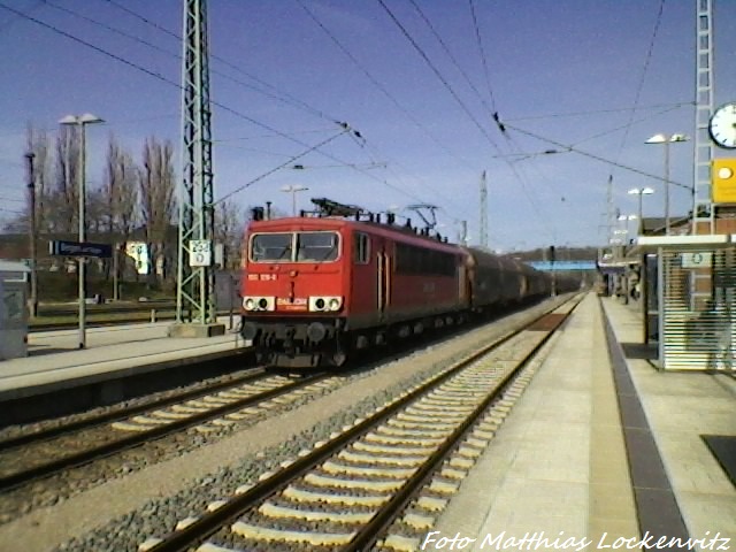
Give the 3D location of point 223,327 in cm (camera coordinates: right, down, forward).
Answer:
(-413, 146, 1970)

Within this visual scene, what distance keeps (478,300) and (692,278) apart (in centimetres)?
1608

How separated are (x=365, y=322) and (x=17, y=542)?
972cm

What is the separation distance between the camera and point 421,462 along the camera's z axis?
286 inches

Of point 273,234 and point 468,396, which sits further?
point 273,234

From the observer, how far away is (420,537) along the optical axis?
531cm

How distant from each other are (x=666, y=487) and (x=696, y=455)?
1.28 m

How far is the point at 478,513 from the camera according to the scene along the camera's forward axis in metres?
5.71

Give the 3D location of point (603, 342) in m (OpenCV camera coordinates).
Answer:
(7.06, 1.98, 20.66)

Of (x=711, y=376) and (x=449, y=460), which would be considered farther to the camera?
(x=711, y=376)

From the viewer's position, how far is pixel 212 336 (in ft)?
63.0

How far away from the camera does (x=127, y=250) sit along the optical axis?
6322 cm

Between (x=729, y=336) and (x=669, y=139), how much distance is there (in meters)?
18.5

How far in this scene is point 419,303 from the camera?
19.1 m

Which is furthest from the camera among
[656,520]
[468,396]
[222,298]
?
[222,298]

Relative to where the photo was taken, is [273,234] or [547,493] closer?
[547,493]

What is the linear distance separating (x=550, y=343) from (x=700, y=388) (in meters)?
9.61

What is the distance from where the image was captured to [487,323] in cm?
3178

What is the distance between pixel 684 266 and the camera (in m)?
13.4

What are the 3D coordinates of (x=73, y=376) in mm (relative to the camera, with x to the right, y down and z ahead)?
(-4760, 1624, 11109)

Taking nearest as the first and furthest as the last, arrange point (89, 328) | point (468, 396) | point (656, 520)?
point (656, 520) < point (468, 396) < point (89, 328)

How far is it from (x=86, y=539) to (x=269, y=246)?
31.4ft

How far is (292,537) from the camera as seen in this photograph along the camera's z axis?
5332 millimetres
